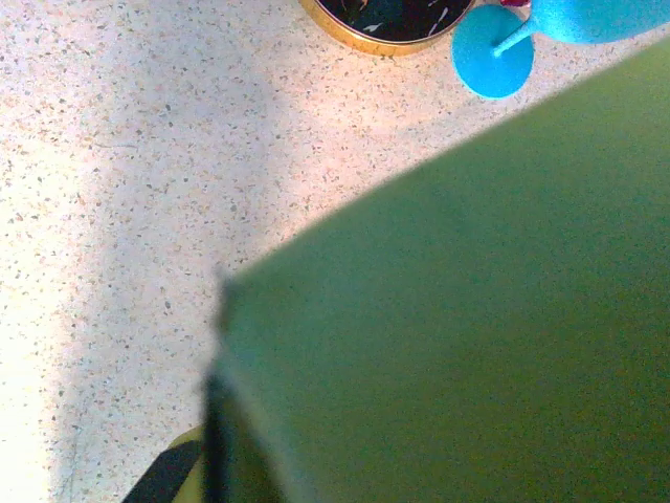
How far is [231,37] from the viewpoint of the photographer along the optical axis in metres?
0.293

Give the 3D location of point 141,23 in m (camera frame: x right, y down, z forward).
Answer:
(-0.134, -0.158, 0.280)

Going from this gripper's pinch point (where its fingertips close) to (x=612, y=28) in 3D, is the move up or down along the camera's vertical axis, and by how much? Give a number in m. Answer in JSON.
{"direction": "up", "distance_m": 0.155}

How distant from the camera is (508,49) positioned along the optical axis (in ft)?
1.093

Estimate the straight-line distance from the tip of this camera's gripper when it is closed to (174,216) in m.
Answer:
0.240

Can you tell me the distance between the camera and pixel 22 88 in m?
0.269

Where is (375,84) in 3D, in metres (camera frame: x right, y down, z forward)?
(0.031, -0.130, 0.317)

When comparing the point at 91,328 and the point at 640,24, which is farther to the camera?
the point at 91,328

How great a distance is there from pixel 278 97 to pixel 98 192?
5.69 inches

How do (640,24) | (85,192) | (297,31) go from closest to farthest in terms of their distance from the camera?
(640,24)
(85,192)
(297,31)

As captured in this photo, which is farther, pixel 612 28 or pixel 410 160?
pixel 410 160

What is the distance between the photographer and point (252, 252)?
0.307m

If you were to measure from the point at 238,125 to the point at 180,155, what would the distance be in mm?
47

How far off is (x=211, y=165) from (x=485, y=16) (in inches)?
9.81

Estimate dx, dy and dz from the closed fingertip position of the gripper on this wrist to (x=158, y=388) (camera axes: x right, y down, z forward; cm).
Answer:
(-13.2, 6.7, 20.7)

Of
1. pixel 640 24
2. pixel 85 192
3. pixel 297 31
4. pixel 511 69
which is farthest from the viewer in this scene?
pixel 511 69

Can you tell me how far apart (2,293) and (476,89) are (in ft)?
1.259

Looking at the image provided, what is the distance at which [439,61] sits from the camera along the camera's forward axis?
12.83 inches

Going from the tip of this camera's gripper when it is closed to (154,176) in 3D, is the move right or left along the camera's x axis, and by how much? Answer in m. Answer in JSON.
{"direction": "left", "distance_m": 0.130}

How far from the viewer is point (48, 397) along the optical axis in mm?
285

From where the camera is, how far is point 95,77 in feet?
0.908

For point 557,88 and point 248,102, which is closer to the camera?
point 248,102

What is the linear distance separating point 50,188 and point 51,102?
0.058 metres

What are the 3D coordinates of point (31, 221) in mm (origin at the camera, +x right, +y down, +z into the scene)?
(-207, -20, 276)

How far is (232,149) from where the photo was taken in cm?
29.9

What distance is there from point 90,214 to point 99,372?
0.113 m

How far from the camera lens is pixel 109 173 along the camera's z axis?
28.3 cm
